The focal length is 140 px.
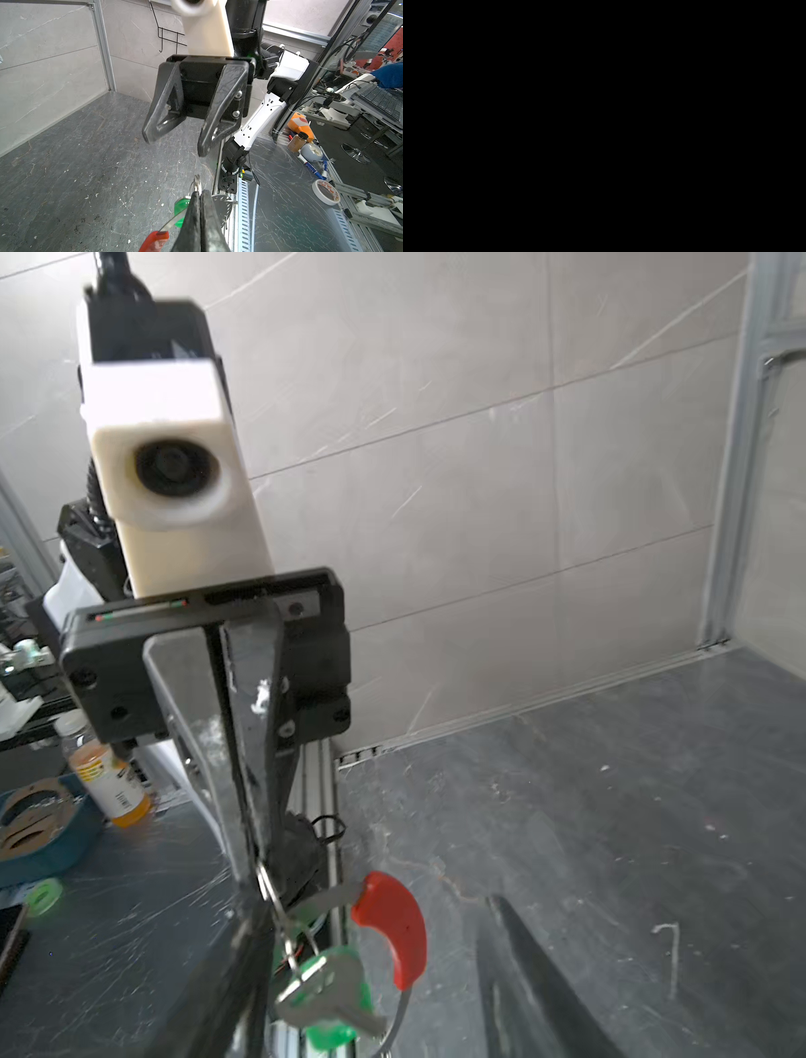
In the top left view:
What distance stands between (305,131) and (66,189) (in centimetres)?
106.7

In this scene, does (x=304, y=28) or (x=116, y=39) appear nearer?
(x=304, y=28)

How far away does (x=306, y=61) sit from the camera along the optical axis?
38.9 centimetres

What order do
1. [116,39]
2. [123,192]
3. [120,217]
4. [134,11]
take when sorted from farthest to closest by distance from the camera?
[116,39] → [134,11] → [123,192] → [120,217]

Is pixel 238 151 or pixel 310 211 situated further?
pixel 310 211

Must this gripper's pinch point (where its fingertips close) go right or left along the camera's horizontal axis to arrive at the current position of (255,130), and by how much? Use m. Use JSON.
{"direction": "right", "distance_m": 0.182}

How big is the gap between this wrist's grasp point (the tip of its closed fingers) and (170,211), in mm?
421

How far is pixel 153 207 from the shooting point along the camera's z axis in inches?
17.31

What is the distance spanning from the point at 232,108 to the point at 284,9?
0.60 metres

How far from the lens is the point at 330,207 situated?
0.55 m

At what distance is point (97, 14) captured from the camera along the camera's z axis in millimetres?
665

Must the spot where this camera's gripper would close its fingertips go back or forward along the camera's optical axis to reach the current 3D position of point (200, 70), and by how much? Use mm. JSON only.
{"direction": "forward", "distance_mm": 51}

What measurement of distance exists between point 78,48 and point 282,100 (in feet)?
2.87

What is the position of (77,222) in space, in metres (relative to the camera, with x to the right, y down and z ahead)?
(-0.334, 0.259, 0.379)

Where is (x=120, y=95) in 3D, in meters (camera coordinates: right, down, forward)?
(-0.480, -0.134, 0.832)

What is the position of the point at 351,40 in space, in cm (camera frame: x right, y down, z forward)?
(53.5, -26.3, 50.0)

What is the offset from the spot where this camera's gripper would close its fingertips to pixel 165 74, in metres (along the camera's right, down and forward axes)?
(-0.033, -0.091, 0.041)

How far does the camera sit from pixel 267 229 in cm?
45.6

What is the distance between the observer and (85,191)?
436 millimetres

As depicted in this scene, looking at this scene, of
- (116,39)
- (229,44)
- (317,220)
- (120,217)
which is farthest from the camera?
(116,39)

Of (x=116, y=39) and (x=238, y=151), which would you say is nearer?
(x=238, y=151)

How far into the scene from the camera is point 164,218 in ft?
1.39

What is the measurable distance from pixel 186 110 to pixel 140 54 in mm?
721

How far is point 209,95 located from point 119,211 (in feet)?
1.48

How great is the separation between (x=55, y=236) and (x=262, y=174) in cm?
67.9

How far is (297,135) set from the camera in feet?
2.35

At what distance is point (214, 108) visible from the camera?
0.11m
